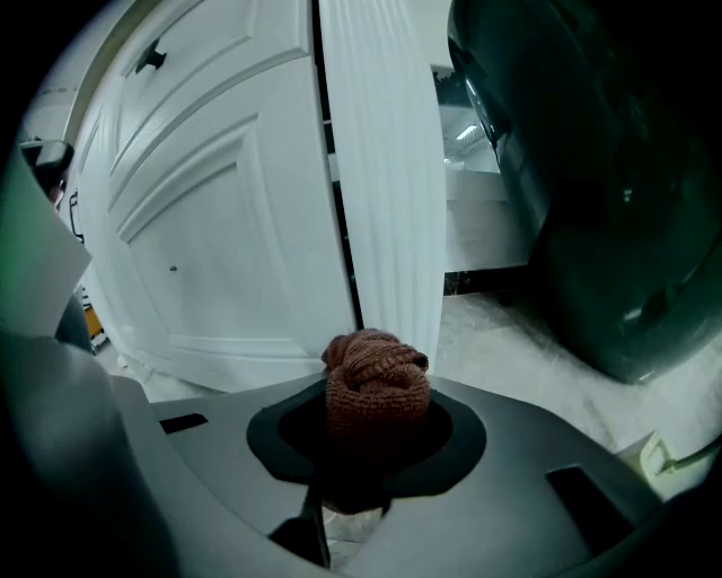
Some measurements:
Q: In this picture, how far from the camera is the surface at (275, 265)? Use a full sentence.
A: In this image, the depth of the surface at (275, 265) is roughly 9.2 centimeters.
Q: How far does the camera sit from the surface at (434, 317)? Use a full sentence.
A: The distance between the lens and the surface at (434, 317) is 10.3 centimeters.
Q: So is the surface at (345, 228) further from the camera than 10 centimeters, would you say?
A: No.
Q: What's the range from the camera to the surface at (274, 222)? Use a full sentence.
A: The camera is separated from the surface at (274, 222) by 8.1 centimeters.
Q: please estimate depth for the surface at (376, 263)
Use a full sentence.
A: Seen from the camera, the surface at (376, 263) lies at a depth of 8.8 centimeters.
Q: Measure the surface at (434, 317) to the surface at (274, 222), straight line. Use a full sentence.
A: The 3D distance between the surface at (434, 317) and the surface at (274, 222) comes to 10.9 centimeters.
